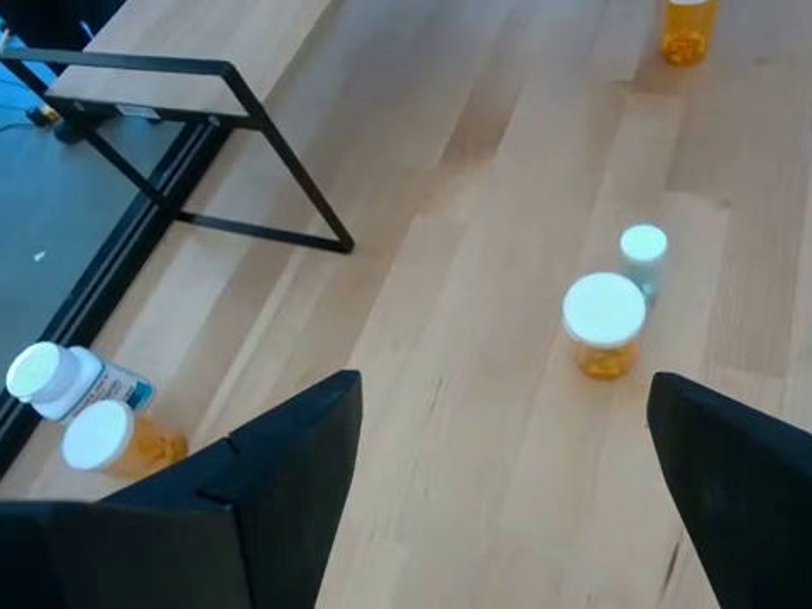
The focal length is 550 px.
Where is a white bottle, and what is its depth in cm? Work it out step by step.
Position in the image: (61, 379)
Edge pixels: (61, 421), (94, 356)
Size in the image = sqrt((94 - 61)^2 + (421 - 356)^2) = 73 px
Real size ≈ 4.8 cm
Depth = focal length * real size / size in the image = 550 * 4.8 / 73 = 36.2 cm
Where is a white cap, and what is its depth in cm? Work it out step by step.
Position in the image: (606, 301)
Edge pixels: (564, 310), (645, 310)
Size in the image = 645 - 564 = 81 px
Real size ≈ 4.4 cm
Depth = focal length * real size / size in the image = 550 * 4.4 / 81 = 29.9 cm
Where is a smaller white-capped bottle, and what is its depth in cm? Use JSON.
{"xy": [643, 242], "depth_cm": 32.5}
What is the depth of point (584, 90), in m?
0.480
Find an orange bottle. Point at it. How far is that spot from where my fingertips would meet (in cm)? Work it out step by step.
Where the fingertips would meet: pixel (505, 405), depth ≈ 11.0 cm
Orange bottle: pixel (689, 31), depth ≈ 44.2 cm
Ahead = object depth - fingertip depth = 44.2 - 11.0 = 33.2 cm
Right of the fingertips ≈ 18.1 cm
Down from the fingertips ≈ -24.5 cm
Distance = sqrt(ahead^2 + right^2 + down^2) = sqrt(33.2^2 + 18.1^2 + (-24.5)^2) = 45.1 cm
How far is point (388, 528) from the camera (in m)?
0.343
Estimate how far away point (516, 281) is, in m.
0.406
